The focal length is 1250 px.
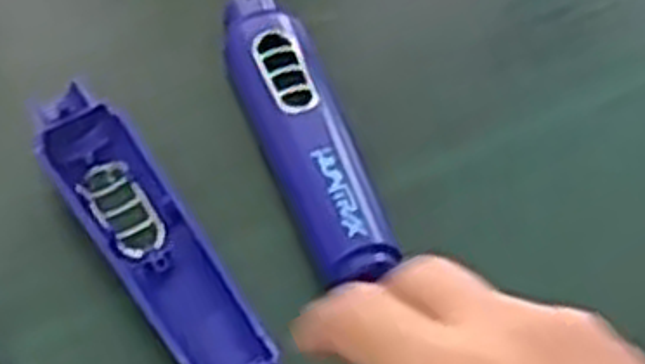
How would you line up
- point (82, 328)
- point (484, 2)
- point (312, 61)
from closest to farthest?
point (82, 328) → point (312, 61) → point (484, 2)

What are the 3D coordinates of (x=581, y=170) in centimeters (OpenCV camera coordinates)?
(11.6, -0.5, 56.0)

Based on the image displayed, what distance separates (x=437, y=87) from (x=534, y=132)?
0.167ft

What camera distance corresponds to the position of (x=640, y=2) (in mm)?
580

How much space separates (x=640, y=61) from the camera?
0.57m

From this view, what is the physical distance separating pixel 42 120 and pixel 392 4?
0.18 m

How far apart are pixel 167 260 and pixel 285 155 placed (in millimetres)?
68

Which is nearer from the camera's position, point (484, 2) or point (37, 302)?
point (37, 302)

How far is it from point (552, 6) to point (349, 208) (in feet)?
0.56

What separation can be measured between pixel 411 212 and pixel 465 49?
88 millimetres

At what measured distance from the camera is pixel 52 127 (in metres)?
0.53

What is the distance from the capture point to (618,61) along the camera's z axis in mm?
569

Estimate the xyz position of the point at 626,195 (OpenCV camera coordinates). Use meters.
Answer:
(0.135, 0.006, 0.557)

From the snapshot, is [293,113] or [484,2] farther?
[484,2]

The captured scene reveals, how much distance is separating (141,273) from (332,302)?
144 mm

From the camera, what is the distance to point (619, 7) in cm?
57.9

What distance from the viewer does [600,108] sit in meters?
0.56

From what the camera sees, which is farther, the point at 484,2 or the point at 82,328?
the point at 484,2

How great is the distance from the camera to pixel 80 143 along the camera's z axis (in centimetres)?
52.8

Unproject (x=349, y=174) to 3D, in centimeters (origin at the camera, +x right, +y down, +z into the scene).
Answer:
(1.1, -0.3, 50.1)

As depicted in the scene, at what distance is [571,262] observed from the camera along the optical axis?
1.824 ft

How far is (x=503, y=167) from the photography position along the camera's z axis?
1.838 feet

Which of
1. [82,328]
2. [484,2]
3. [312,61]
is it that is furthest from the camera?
[484,2]
